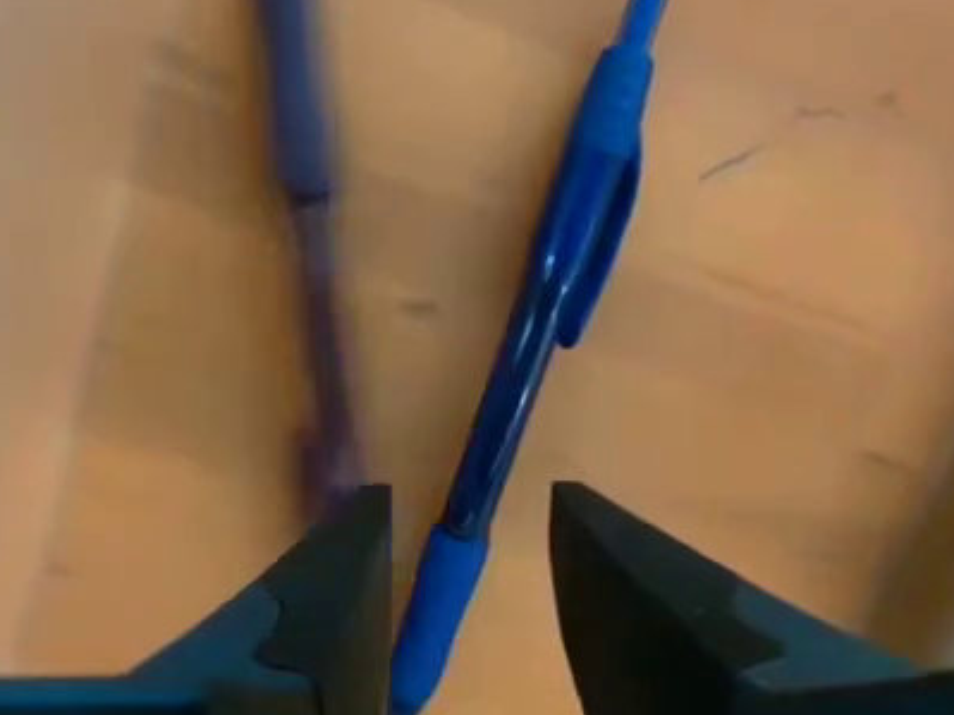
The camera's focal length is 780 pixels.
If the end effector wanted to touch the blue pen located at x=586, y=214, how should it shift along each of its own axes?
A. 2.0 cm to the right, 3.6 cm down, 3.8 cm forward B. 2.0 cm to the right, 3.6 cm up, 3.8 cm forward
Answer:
B
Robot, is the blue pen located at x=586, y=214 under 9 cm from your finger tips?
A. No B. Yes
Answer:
B
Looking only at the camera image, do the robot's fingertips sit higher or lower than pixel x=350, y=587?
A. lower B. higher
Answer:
B
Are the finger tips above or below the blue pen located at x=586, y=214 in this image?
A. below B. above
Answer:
A
